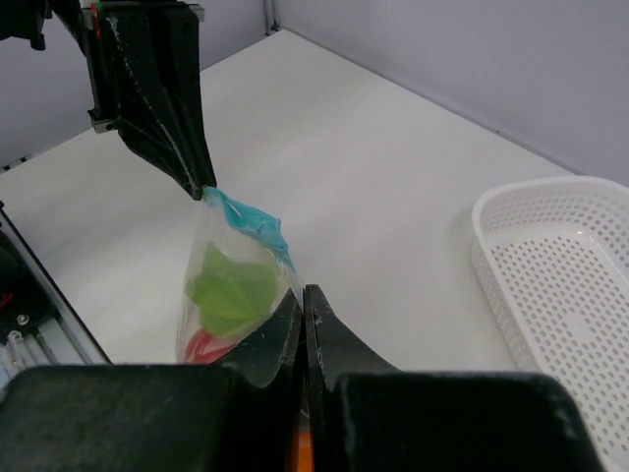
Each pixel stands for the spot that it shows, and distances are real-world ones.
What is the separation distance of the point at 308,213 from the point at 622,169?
0.503 m

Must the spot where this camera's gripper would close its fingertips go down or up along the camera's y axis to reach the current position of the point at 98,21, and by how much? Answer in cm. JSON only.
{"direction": "up", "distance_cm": 15.2}

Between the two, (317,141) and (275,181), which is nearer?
(275,181)

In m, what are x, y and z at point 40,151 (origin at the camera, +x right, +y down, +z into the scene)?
(-0.545, -0.174, 0.757)

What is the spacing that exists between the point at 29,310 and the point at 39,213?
18.4 cm

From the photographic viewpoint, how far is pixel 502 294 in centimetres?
42.0

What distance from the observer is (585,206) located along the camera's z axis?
0.535 meters

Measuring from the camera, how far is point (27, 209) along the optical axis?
2.007 ft

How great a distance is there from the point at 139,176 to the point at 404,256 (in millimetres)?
455

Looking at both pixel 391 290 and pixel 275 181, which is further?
pixel 275 181

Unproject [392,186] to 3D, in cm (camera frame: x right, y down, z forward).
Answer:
(12.7, -8.6, 62.4)

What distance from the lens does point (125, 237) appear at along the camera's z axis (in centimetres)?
57.5

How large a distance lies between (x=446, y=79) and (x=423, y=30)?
0.320 feet

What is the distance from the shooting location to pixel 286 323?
101 millimetres

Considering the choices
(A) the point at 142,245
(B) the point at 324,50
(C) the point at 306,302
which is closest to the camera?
(C) the point at 306,302

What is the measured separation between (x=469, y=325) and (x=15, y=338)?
56.9 cm

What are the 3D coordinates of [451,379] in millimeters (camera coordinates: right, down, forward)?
(12, 12, 33)

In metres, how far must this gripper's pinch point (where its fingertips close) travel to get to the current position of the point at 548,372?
0.333

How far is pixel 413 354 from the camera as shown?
46.4 centimetres

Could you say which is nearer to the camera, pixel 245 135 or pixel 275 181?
pixel 275 181

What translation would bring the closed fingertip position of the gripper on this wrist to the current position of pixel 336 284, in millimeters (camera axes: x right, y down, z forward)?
(34, 41, 373)

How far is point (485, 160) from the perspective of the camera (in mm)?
657

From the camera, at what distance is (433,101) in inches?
30.25

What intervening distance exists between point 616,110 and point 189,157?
2.034ft

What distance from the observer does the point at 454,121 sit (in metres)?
0.718

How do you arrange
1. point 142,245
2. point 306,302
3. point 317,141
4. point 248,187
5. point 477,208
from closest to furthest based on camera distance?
1. point 306,302
2. point 477,208
3. point 142,245
4. point 248,187
5. point 317,141

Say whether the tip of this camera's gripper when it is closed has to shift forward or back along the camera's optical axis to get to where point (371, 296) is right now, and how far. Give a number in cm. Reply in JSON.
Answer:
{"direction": "forward", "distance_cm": 36.1}
